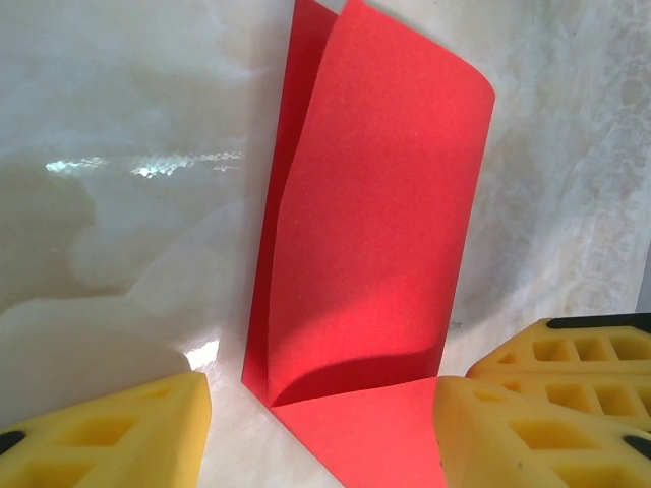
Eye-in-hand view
Out of the spot at [59, 75] and the spot at [308, 271], the one further from the camera is the spot at [308, 271].
The estimated depth of the spot at [328, 292] from the camera is 4 inches.
The range from the camera to the spot at [406, 97] is 4 inches.
A straight line from the spot at [374, 301] to the spot at [126, 221] would be 3 inches long.
The depth of the spot at [126, 221] is 3 inches.
Seen from the camera, the spot at [322, 118] lies at a depth of 4 inches.
In this image, the depth of the spot at [374, 301] is roughly 5 inches.
The distance separating the spot at [328, 292] and the spot at [322, 118] is roughly 2 inches.
